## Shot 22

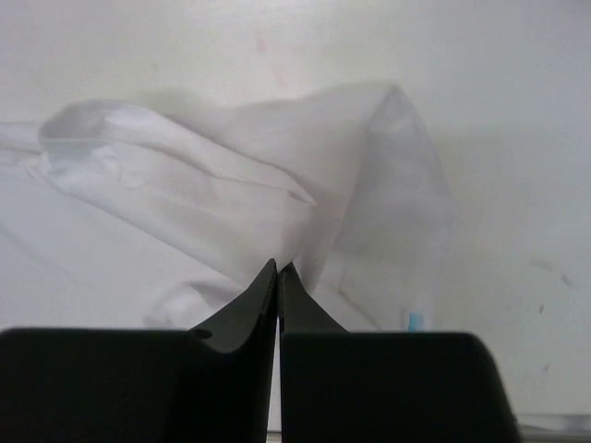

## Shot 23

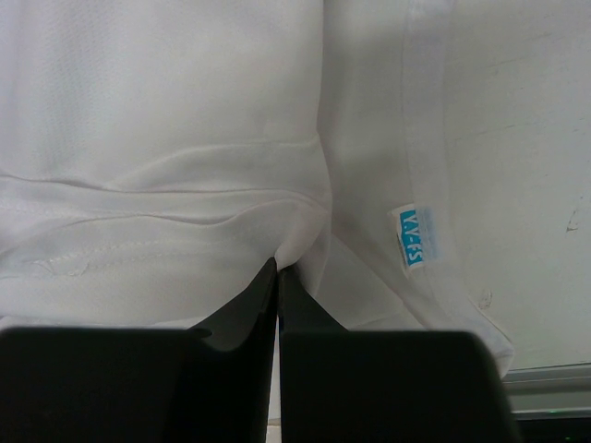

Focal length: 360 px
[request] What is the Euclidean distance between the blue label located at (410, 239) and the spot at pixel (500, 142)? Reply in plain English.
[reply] Straight-line distance, the blue label located at (410, 239) to the spot at pixel (500, 142): 0.045 m.
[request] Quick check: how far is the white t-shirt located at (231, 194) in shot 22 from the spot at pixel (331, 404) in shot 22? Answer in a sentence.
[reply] The vector from the white t-shirt located at (231, 194) in shot 22 to the spot at pixel (331, 404) in shot 22 has a length of 0.172 m.
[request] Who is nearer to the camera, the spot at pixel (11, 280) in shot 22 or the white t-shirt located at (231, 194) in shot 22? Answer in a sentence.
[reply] Of the white t-shirt located at (231, 194) in shot 22 and the spot at pixel (11, 280) in shot 22, the one nearer the lens is the white t-shirt located at (231, 194) in shot 22.
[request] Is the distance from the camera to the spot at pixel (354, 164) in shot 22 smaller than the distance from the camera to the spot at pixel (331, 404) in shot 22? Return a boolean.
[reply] False
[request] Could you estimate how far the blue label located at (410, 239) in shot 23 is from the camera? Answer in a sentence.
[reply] Seen from the camera, the blue label located at (410, 239) in shot 23 lies at a depth of 0.137 m.
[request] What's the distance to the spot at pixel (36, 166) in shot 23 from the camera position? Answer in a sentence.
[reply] The image puts the spot at pixel (36, 166) in shot 23 at a depth of 0.132 m.
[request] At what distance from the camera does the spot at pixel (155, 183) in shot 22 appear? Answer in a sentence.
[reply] The z-distance from the camera to the spot at pixel (155, 183) in shot 22 is 0.189 m.
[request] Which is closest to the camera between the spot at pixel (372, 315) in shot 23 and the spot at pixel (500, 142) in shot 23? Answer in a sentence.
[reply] Of the spot at pixel (372, 315) in shot 23 and the spot at pixel (500, 142) in shot 23, the one in front from the camera's view is the spot at pixel (500, 142) in shot 23.
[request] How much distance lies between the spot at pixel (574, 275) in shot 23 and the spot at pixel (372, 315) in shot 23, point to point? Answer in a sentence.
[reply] The vector from the spot at pixel (574, 275) in shot 23 to the spot at pixel (372, 315) in shot 23 has a length of 0.084 m.
